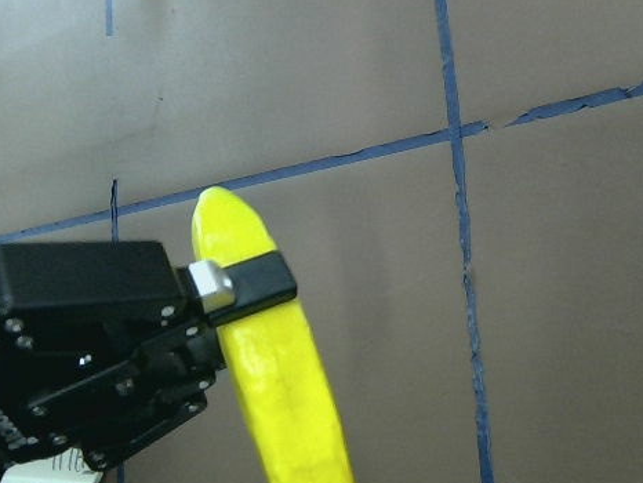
> The spot at pixel (385, 353) and the spot at pixel (79, 25): which is further from the camera?
the spot at pixel (79, 25)
> How far is the spot at pixel (149, 149) from me, looking through this camera (cm)?
69.6 centimetres
> depth from camera for the spot at pixel (472, 464)
[cm]
47.2 centimetres
> quick q: the spot at pixel (162, 91) under 30 centimetres from the cam?
no
